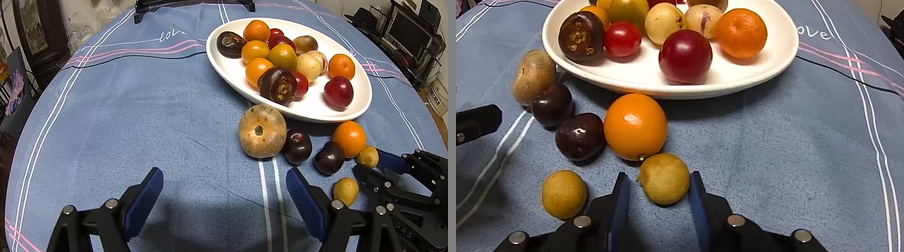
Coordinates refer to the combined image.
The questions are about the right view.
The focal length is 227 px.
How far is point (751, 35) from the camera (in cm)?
16.1
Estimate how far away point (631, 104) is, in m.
0.123
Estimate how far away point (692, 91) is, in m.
0.128
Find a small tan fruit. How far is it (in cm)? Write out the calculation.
Position in the image: (664, 178)
Edge pixels: (652, 155), (677, 202)
Apparent size = √((677 − 652)² + (202 − 155)²) = 53 px
Actual size ≈ 2.8 cm
Depth = focal length × actual size ÷ apparent size = 227 × 2.8 ÷ 53 = 12.0 cm
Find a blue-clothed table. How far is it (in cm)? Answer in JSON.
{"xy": [791, 175], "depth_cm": 12.7}
